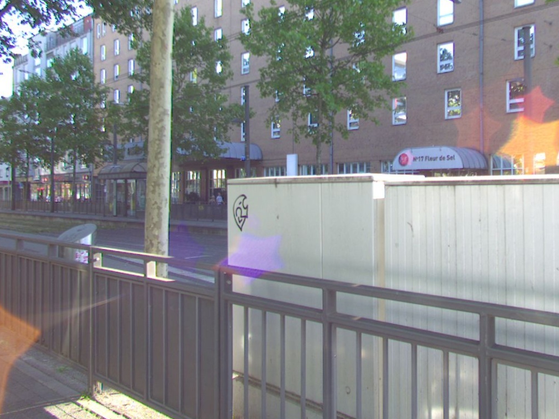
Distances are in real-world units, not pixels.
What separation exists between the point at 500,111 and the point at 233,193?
1152 inches

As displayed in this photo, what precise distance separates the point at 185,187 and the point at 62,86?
52.9 ft

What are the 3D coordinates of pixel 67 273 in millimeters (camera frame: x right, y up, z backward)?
(-3679, -1084, -10040)

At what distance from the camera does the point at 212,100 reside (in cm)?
3156

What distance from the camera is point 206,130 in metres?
32.4

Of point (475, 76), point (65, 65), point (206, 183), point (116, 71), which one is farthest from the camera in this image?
point (116, 71)

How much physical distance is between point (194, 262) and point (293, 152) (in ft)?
93.8

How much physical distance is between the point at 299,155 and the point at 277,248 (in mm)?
24549

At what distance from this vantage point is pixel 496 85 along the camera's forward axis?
29202 mm

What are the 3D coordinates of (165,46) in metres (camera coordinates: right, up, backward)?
(-0.87, 1.23, -4.27)

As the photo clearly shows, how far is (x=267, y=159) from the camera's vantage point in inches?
1725

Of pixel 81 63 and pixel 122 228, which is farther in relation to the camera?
pixel 81 63

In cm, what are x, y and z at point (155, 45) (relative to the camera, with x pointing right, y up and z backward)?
(-94, 122, -425)

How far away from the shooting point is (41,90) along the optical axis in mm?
40209

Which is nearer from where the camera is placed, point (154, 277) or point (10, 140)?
point (154, 277)

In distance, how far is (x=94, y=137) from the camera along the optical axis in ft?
143

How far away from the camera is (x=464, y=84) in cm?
3071

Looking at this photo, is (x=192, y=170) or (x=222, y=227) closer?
(x=222, y=227)

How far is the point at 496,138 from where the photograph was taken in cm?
2928

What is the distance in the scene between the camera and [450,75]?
31.4 metres

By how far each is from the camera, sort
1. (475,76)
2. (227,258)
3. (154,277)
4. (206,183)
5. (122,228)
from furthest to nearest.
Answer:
1. (206,183)
2. (475,76)
3. (122,228)
4. (227,258)
5. (154,277)

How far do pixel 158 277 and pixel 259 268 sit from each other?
2.99 m

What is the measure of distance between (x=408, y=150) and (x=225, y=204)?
2846cm
